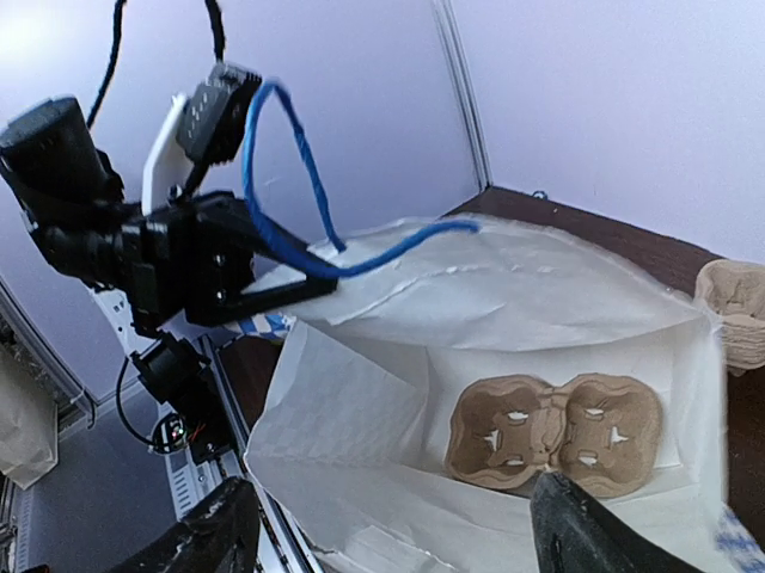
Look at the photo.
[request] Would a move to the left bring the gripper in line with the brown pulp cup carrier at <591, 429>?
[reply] No.
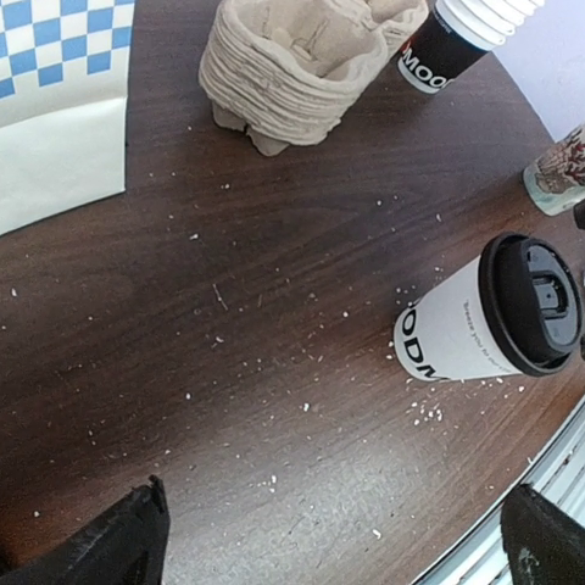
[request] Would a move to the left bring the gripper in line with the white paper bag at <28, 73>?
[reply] Yes.
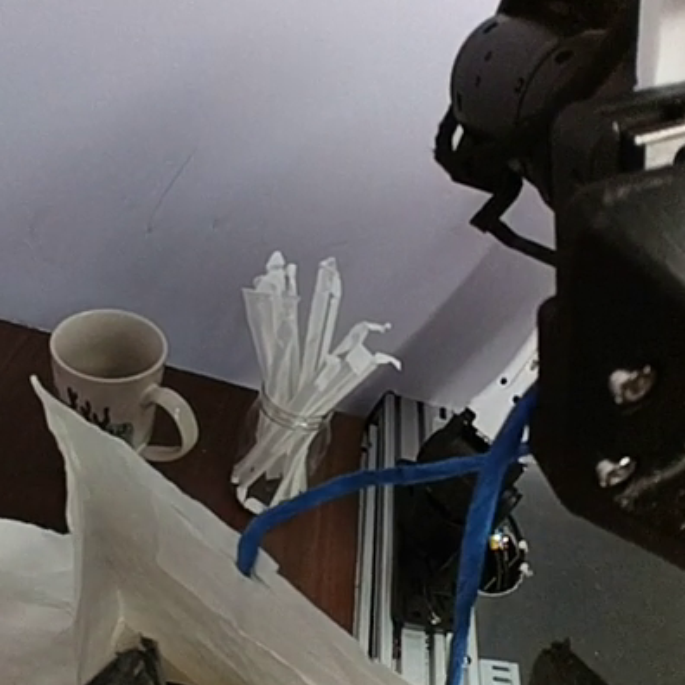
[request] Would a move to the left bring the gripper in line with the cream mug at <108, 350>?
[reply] Yes.
